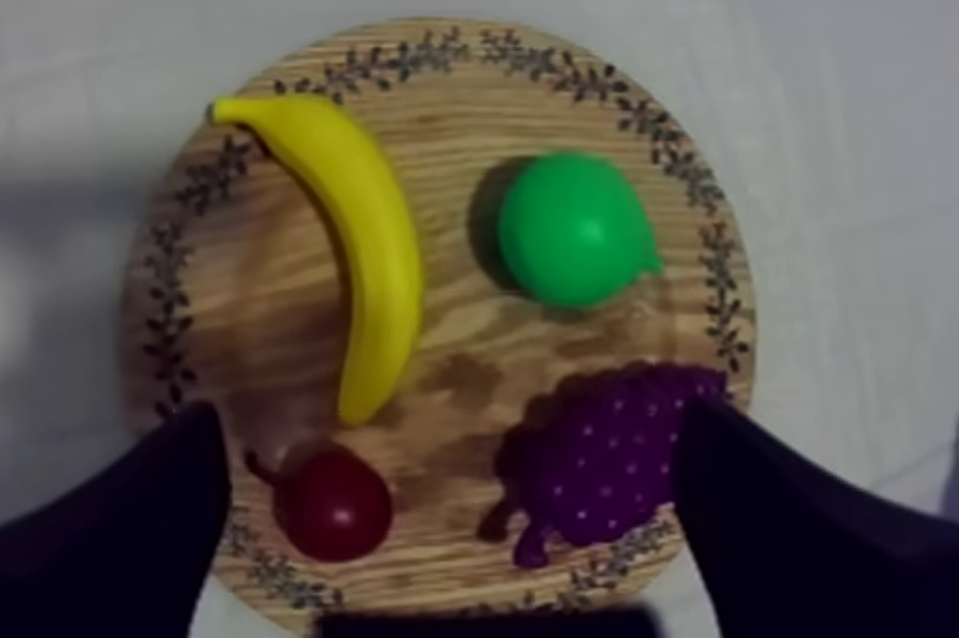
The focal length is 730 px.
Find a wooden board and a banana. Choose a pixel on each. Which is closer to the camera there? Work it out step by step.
Wooden board: at (475, 94), depth ≈ 35.3 cm
Banana: at (318, 141), depth ≈ 30.4 cm
Compare the depths: 30.4 < 35.3
Closer: banana
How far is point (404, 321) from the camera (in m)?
0.315
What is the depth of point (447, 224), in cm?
35.6
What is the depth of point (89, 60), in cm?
32.1
